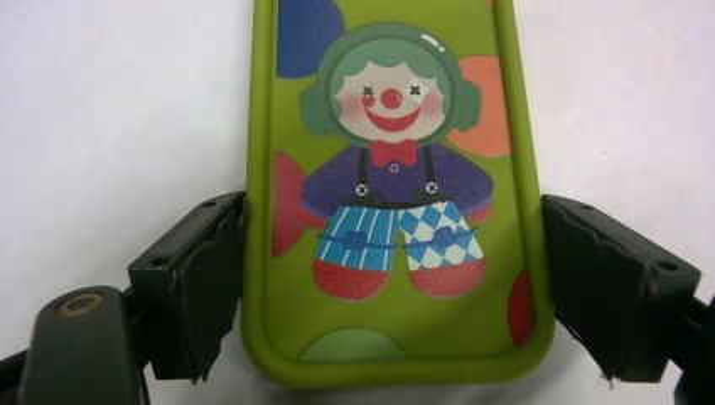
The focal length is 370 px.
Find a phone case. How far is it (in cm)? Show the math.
Position in the image: (395, 287)
Edges: (247, 194), (538, 194)
Apparent size = 538 − 247 = 291 px
True size ≈ 6.9 cm
Distance from the camera = focal length × true size ÷ apparent size = 370 × 6.9 ÷ 291 = 8.8 cm
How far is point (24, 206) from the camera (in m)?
0.108
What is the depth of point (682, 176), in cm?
10.5
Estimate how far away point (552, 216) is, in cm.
8.2
